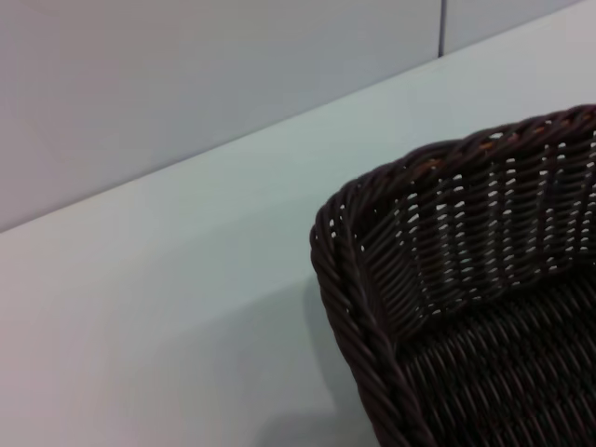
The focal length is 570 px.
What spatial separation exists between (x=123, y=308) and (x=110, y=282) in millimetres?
30

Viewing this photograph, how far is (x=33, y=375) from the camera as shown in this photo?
0.413 m

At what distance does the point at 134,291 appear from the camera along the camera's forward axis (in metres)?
0.447

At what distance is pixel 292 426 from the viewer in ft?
1.195

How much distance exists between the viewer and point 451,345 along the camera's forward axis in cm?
38.2

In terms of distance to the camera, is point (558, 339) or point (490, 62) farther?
point (490, 62)

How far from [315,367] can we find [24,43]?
28.3 cm

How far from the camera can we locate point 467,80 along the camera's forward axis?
524 millimetres

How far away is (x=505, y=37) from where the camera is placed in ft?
1.803

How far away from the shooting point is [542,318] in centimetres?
38.2

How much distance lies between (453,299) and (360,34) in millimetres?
230

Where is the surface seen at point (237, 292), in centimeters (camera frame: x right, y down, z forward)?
(-4.1, 5.1, 43.2)

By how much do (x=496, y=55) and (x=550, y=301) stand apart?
0.852 feet

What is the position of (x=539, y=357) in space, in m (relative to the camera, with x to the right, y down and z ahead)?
(0.158, 0.084, 0.365)

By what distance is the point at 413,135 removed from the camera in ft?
1.633

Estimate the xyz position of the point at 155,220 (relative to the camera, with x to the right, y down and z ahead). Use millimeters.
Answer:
(-117, -5, 489)

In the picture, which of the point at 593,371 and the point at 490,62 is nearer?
the point at 593,371

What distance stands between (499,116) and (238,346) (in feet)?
0.961

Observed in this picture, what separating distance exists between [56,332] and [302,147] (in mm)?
253

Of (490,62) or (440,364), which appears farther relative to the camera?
(490,62)

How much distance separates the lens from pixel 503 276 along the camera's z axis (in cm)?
39.0
